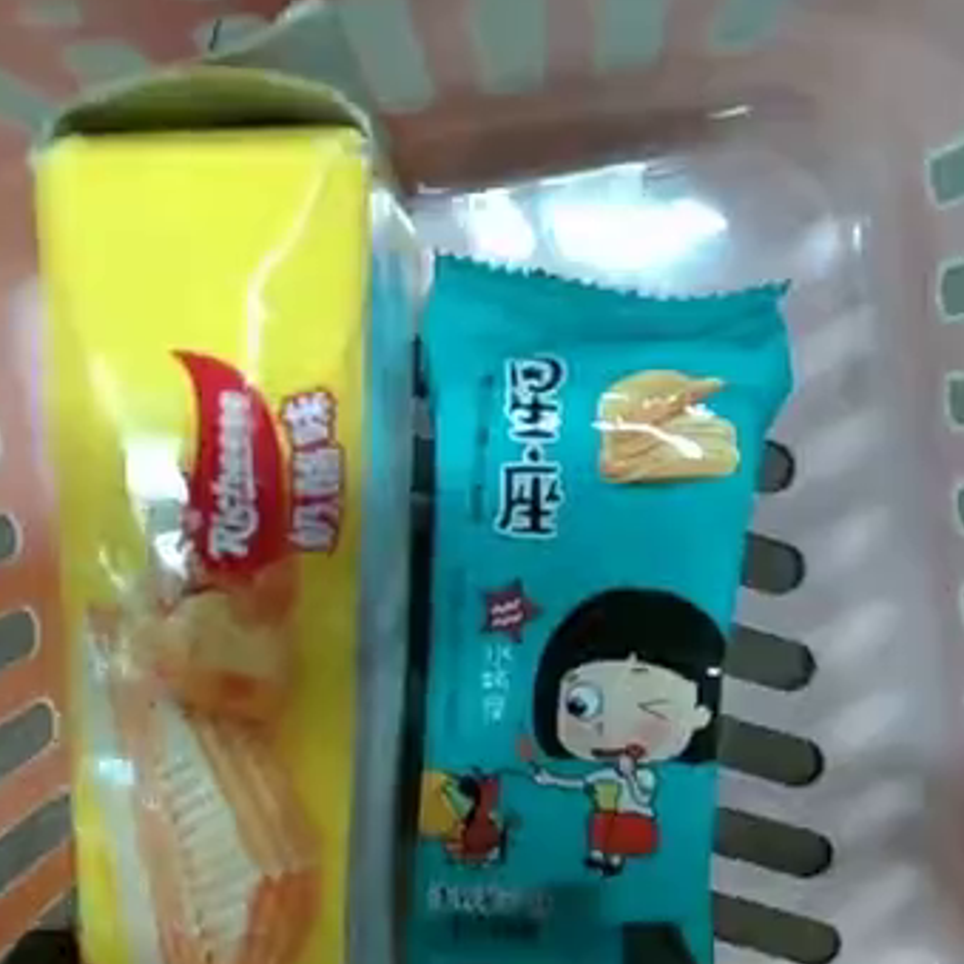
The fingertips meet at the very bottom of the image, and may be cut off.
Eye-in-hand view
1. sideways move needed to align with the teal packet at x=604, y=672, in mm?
right by 36
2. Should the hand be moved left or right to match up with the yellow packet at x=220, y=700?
left
